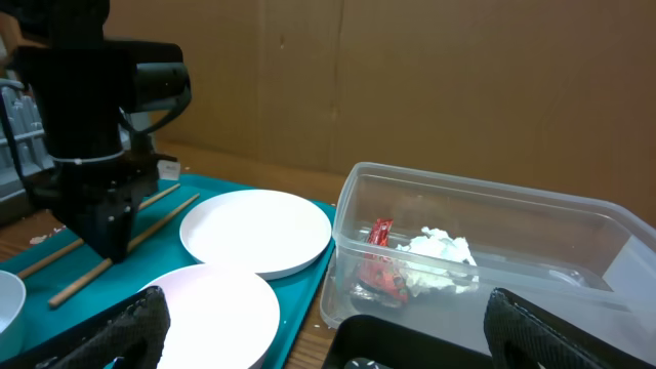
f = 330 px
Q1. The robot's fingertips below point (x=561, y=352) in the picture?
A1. No.

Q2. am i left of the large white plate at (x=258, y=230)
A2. no

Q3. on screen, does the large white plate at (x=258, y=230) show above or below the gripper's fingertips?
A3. Above.

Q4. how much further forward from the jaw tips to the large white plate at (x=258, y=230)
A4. Approx. 0.300 m.

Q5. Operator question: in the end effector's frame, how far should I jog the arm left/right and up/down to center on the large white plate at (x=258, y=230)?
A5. 0.089 m left and 0.166 m down.

